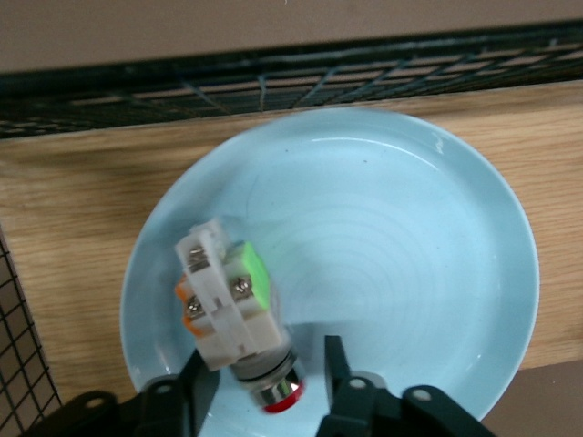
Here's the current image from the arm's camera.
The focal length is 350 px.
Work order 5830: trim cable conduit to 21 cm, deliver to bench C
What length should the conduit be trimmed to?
21 cm
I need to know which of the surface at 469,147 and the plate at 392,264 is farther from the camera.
My answer is the plate at 392,264.
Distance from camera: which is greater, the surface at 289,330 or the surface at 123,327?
the surface at 289,330
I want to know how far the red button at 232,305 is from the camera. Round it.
I'd say 5 inches.
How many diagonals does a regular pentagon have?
A regular pentagon has five diagonals.
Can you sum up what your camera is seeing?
A white push-button switch assembly with a red cap rests on a light blue plate, with black gripper fingers reaching in over a wood-look surface bordered by black mesh.
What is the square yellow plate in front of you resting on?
The plate is round and light blue; it's on a wood-look surface.
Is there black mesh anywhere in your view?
Yes, black mesh runs along the top and shows at the lower left.
